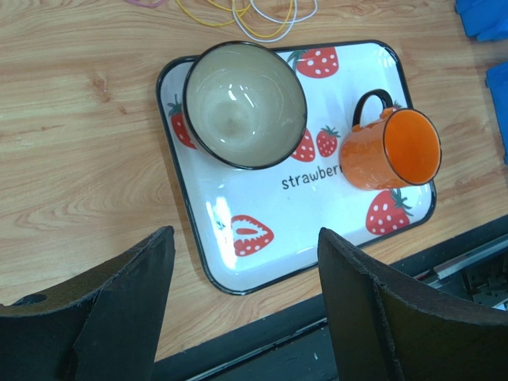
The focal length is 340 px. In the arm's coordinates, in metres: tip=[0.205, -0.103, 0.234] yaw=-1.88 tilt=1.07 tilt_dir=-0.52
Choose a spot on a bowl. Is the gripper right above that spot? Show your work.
Bowl: at (244, 99)
Going straight down, the gripper lands at: (168, 241)
Error right in the picture ≈ 0.074 m
Error up in the picture ≈ 0.160 m
Picture right, in the arm's axes = (cos(yaw), sin(yaw)) = (cos(-1.88), sin(-1.88)) = (-0.304, -0.953)
Picture up, in the arm's axes = (-sin(yaw), cos(yaw)) = (0.953, -0.304)
Move = error right × picture right + error up × picture up = 0.074 × (-0.304, -0.953) + 0.160 × (0.953, -0.304) = (0.130, -0.119) m
New position = tip + move = (0.205, -0.103) + (0.130, -0.119) = (0.335, -0.222) m
Distance to move = √(0.130² + (-0.119)²) = 0.176 m
Lined up (within 0.02 m)? 0.176 ≥ 0.02, so no
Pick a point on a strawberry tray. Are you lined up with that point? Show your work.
Strawberry tray: at (260, 212)
Going straight down, the gripper lands at: (168, 241)
Error right in the picture ≈ 0.104 m
Error up in the picture ≈ 0.035 m
Picture right, in the arm's axes = (cos(yaw), sin(yaw)) = (cos(-1.88), sin(-1.88)) = (-0.304, -0.953)
Picture up, in the arm's axes = (-sin(yaw), cos(yaw)) = (0.953, -0.304)
Move = error right × picture right + error up × picture up = 0.104 × (-0.304, -0.953) + 0.035 × (0.953, -0.304) = (0.002, -0.110) m
New position = tip + move = (0.205, -0.103) + (0.002, -0.110) = (0.207, -0.213) m
Distance to move = √(0.002² + (-0.110)²) = 0.110 m
Lined up (within 0.02 m)? 0.110 ≥ 0.02, so no
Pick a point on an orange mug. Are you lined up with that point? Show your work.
Orange mug: at (380, 151)
Going straight down, the gripper lands at: (168, 241)
Error right in the picture ≈ 0.213 m
Error up in the picture ≈ 0.101 m
Picture right, in the arm's axes = (cos(yaw), sin(yaw)) = (cos(-1.88), sin(-1.88)) = (-0.304, -0.953)
Picture up, in the arm's axes = (-sin(yaw), cos(yaw)) = (0.953, -0.304)
Move = error right × picture right + error up × picture up = 0.213 × (-0.304, -0.953) + 0.101 × (0.953, -0.304) = (0.032, -0.234) m
New position = tip + move = (0.205, -0.103) + (0.032, -0.234) = (0.237, -0.337) m
Distance to move = √(0.032² + (-0.234)²) = 0.236 m
Lined up (within 0.02 m)? 0.236 ≥ 0.02, so no
